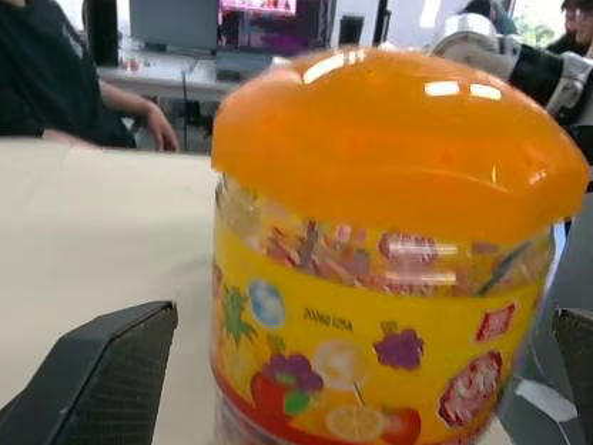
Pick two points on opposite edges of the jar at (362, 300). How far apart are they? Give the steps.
True size ≈ 12.2 cm
Opposite edges: (214, 240), (512, 361)
Size in pixels = √((512 - 214)² + (361 - 240)²) = 322 px
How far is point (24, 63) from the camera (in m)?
1.06
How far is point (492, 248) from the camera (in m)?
0.18
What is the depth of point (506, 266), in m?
0.18
